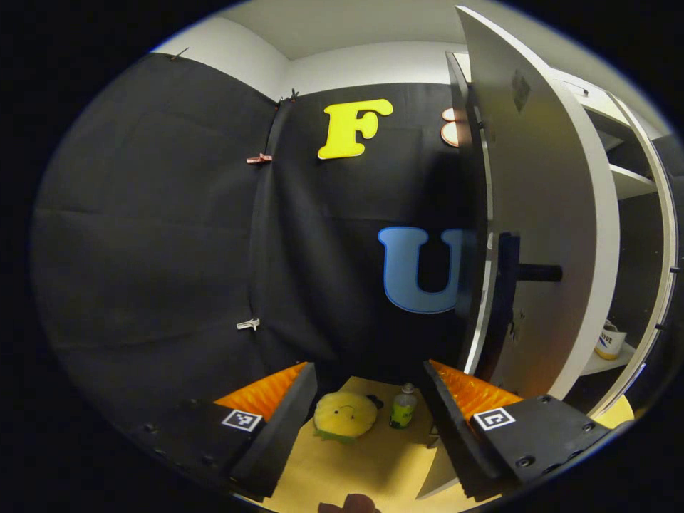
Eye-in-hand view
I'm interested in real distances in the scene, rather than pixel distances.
Going straight from the spot at pixel x=440, y=236 to the spot at pixel x=263, y=326 covers 739 millimeters.
Comparing the spot at pixel x=315, y=343 and the spot at pixel x=440, y=236, the more distant object is the spot at pixel x=315, y=343.
distance from the spot at pixel x=231, y=266 to the spot at pixel x=297, y=152 is roughly 557 millimeters
The estimated distance from the spot at pixel x=265, y=168 to the spot at pixel x=448, y=236 is 761 millimeters.
By my estimate, the spot at pixel x=263, y=326 is 820 millimeters from the camera.
